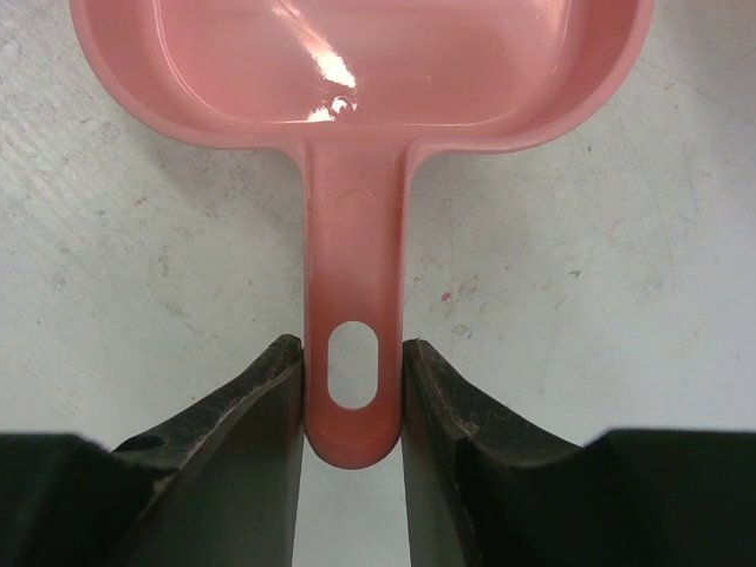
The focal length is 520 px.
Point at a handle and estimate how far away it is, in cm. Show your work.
Pixel: (353, 171)
Opposite edges: (356, 143), (356, 468)
Apparent size = 468 - 143 = 325 px
Actual size ≈ 8.2 cm
Depth = focal length * actual size / apparent size = 520 * 8.2 / 325 = 13.1 cm
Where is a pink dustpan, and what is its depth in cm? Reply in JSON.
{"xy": [364, 85], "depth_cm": 15.0}
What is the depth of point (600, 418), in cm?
30.5
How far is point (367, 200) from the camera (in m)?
0.124
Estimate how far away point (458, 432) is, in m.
0.076
